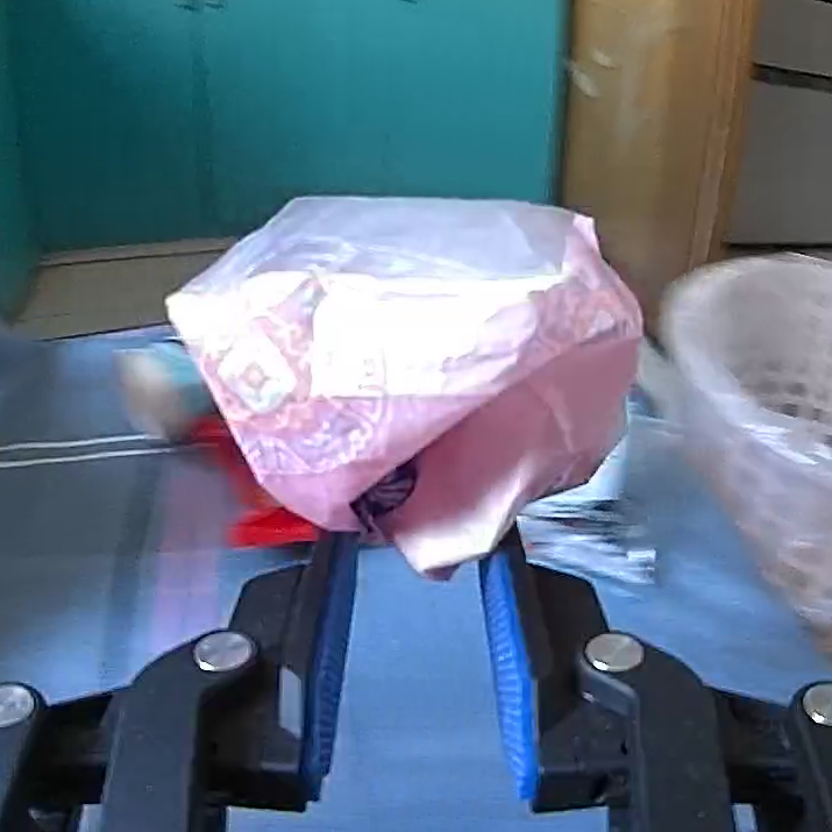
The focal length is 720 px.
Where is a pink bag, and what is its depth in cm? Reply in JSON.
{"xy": [413, 371], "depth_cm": 8.2}
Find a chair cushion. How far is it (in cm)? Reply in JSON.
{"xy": [12, 534], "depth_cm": 29.4}
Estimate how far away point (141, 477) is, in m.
0.336
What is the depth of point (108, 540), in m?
0.297
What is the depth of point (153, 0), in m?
1.345
